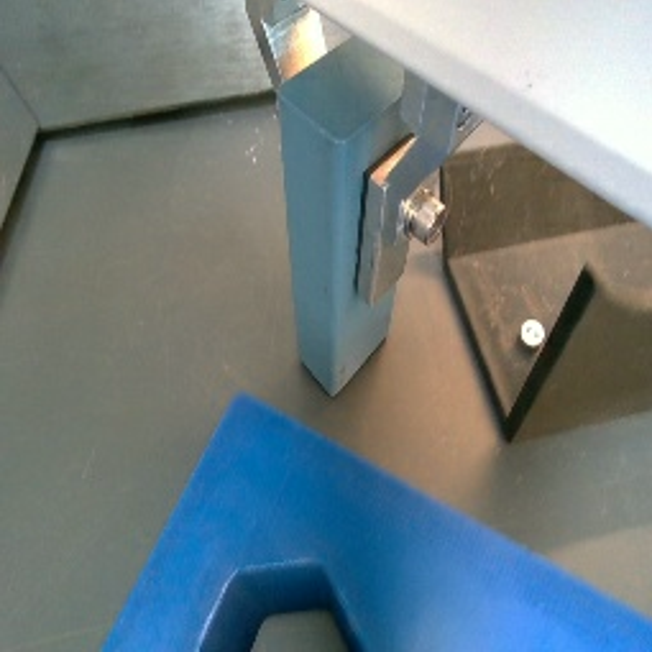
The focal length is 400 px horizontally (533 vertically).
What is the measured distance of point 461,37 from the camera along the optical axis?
0.228ft

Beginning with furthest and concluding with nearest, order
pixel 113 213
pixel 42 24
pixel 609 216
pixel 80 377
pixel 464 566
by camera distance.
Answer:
pixel 42 24, pixel 113 213, pixel 609 216, pixel 80 377, pixel 464 566

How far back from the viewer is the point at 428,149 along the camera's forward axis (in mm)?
117

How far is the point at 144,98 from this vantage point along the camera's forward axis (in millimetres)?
287

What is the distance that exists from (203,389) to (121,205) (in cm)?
12.5

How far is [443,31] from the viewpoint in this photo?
2.79 inches

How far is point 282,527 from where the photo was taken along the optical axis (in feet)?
0.35

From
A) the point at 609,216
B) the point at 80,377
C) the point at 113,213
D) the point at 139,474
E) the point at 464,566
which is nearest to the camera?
the point at 464,566

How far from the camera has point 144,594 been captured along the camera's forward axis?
0.10 metres

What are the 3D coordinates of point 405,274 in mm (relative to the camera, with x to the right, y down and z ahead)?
(42, -21, 216)

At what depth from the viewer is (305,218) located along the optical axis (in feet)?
0.44

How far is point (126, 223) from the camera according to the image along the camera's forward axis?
0.796 ft

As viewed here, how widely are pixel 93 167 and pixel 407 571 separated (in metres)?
0.28

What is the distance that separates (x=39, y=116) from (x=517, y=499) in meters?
0.35

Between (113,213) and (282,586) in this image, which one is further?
(113,213)

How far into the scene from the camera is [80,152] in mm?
280

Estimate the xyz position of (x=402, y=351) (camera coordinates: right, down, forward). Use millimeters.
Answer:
(37, 9, 193)

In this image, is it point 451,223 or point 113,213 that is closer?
point 451,223

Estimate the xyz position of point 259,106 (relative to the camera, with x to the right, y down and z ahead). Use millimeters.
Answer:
(-50, -124, 299)

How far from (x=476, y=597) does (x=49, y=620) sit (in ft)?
0.48

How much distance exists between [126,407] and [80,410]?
0.02 m

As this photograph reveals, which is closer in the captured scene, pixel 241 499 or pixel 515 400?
pixel 241 499

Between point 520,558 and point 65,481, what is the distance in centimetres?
17.3
